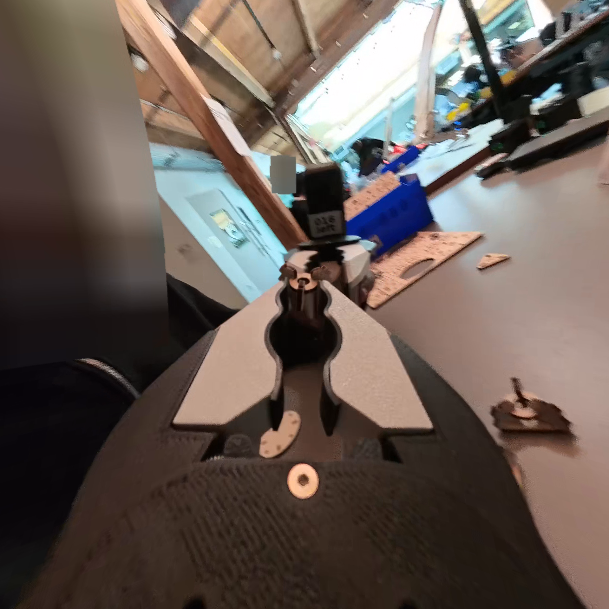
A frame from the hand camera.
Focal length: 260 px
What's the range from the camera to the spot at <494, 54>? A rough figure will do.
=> Around 330 cm.
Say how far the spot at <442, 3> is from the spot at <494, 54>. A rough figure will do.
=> The distance is about 371 cm.
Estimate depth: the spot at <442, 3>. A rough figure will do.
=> That's 95 cm.
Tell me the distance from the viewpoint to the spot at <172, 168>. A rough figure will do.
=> Around 440 cm.
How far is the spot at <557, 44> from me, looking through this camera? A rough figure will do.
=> The spot at <557, 44> sits about 183 cm away.
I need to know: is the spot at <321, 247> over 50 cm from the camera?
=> No
